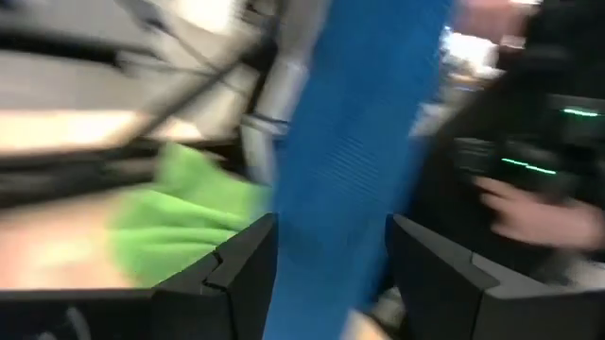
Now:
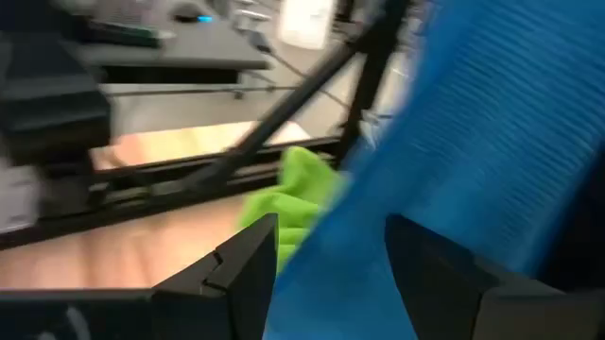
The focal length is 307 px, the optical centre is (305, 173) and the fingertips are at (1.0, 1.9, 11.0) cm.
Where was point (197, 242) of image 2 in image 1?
[57, 241]
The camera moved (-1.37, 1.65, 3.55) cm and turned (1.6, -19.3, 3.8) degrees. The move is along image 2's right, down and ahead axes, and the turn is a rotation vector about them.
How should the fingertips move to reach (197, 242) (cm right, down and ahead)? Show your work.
Same point in image 1: (57, 241)
Lens distortion: small
Without the rotation = (57, 241) rotated by (-1.6, 19.3, -3.8) degrees = (199, 248)
Parallax in y = 248 - 242 = 6 px, too small to triangulate
Estimated depth ≈ 32.8 cm
Right of the camera = (x - centre x) · depth / focal length = (197 - 305) · 32.8 / 307 = -11.5 cm
Down from the camera = (y - centre y) · depth / focal length = (242 - 173) · 32.8 / 307 = 7.4 cm
From the fingertips = (right, down, depth) - fingertips = (-11.5, 7.4, 32.8) - (1.0, 1.9, 11.0) = (-12.5, 5.5, 21.8) cm
Between the fingers? no
